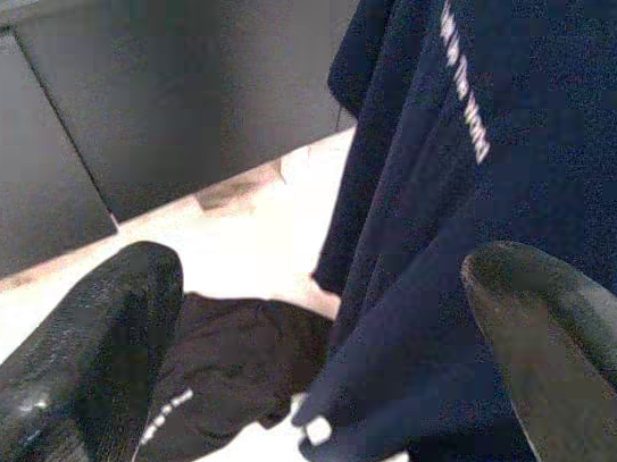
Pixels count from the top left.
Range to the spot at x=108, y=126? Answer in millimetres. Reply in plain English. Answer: The depth is 510 mm.
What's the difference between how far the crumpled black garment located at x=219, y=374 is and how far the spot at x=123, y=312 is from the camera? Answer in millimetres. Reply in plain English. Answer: About 696 mm.
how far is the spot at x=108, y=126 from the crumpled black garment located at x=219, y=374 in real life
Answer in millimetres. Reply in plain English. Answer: About 444 mm apart.
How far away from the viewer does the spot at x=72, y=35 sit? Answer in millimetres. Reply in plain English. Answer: Around 406 mm.
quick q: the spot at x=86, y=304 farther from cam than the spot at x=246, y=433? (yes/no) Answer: no
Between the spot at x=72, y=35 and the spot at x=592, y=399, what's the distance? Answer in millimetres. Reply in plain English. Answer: 469 mm or so.
